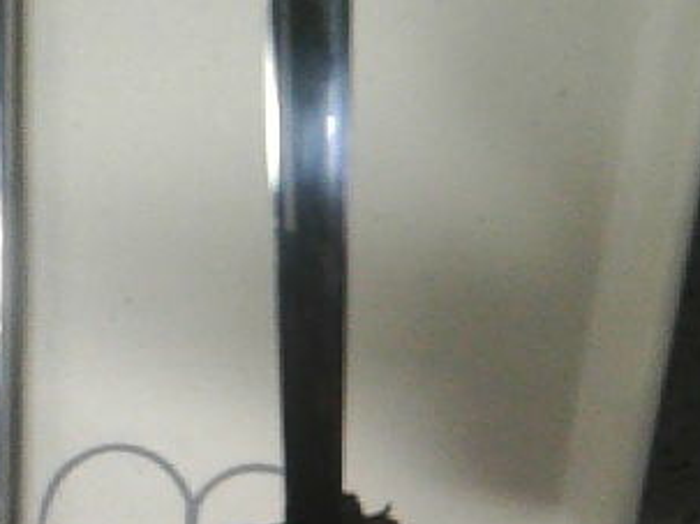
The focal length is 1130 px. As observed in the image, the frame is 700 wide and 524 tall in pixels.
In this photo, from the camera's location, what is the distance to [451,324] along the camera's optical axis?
0.163 meters

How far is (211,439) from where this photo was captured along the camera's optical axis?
17.1cm

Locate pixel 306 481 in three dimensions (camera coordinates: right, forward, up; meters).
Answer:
(-0.004, 0.112, -0.022)

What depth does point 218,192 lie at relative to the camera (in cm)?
16.3

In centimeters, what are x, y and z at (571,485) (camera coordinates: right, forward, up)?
(3.2, 16.4, -3.2)

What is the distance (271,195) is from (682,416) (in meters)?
0.066

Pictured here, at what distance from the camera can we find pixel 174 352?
6.65 inches

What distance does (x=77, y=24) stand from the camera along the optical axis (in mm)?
161

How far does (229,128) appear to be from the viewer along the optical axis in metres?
0.161

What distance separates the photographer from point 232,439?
17.1 centimetres

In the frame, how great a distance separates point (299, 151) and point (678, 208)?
69 millimetres

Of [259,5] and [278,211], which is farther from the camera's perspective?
[259,5]

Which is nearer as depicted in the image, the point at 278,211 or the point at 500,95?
the point at 278,211

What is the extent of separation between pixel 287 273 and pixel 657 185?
2.54 inches

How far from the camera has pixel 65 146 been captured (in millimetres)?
165

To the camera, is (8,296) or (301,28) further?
(8,296)

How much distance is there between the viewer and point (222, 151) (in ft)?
0.531

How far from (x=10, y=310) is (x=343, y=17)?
0.094 metres

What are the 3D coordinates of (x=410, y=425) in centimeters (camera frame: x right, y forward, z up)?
(0.9, 16.7, -2.4)

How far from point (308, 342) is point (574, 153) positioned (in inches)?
2.45
